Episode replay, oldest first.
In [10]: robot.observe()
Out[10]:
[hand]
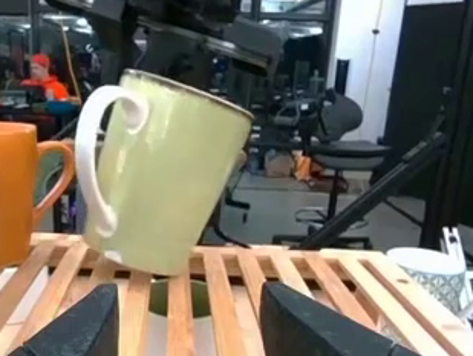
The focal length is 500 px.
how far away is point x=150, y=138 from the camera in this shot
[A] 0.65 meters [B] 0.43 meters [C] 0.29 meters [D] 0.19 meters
C
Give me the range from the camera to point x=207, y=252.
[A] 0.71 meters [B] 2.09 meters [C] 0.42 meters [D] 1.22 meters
C
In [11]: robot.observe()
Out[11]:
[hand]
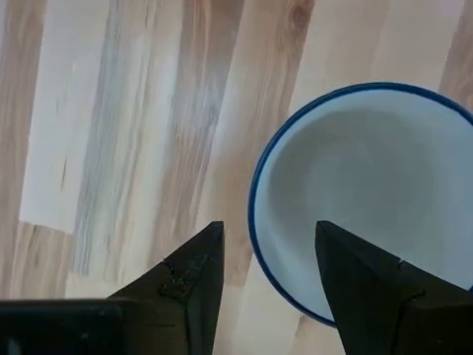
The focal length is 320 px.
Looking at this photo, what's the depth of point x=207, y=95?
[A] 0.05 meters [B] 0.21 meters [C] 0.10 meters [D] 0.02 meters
B
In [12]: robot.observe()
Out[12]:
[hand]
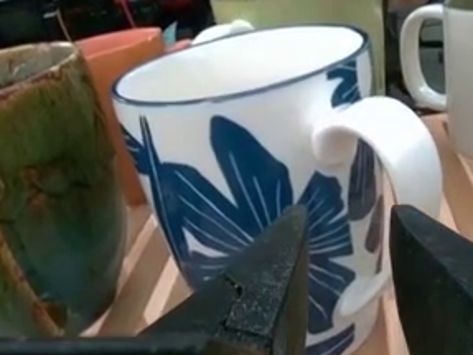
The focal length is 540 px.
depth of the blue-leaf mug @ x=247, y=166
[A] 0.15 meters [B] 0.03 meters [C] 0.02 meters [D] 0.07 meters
A
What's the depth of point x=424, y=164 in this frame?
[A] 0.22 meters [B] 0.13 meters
B
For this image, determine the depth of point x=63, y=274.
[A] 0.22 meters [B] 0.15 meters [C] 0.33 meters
A
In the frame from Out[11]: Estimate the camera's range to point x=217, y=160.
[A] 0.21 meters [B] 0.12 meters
A
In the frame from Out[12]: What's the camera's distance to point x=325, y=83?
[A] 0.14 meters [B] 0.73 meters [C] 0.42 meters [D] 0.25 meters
A
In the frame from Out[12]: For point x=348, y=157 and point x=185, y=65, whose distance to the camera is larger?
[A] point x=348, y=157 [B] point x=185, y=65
B
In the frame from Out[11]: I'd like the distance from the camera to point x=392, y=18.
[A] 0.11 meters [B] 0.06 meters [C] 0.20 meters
C
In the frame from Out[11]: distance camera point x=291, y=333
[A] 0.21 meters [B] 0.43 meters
A
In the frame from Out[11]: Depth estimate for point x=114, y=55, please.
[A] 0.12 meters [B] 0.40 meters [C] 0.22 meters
C
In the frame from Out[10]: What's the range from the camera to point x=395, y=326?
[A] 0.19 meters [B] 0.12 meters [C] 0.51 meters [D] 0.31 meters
D
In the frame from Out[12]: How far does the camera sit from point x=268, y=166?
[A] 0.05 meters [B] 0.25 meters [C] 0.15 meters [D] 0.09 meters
C
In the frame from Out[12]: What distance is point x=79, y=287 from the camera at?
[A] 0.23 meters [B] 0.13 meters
A
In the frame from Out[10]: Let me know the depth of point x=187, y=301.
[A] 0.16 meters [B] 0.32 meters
B
